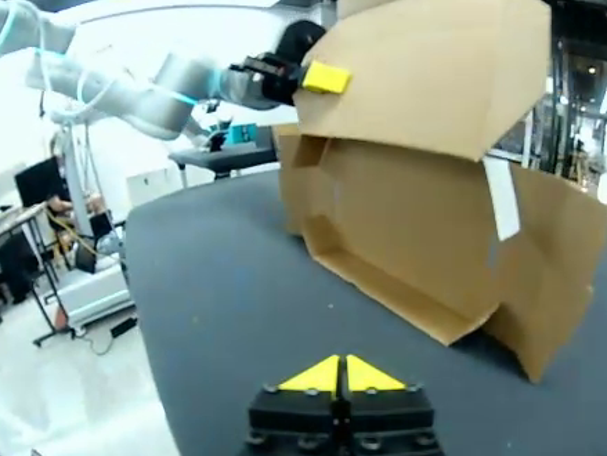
Need depth of the point at 188,386 from the camera. 0.172 meters
which is nearer, the point at 515,104 or the point at 503,156 the point at 515,104
How long would a straight line from the point at 342,205 to the point at 183,365 be? 0.233 meters
closer to camera: the point at 342,205 or the point at 183,365? the point at 183,365
For the log: distance between the point at 503,156 and the point at 515,104? 2.604 meters
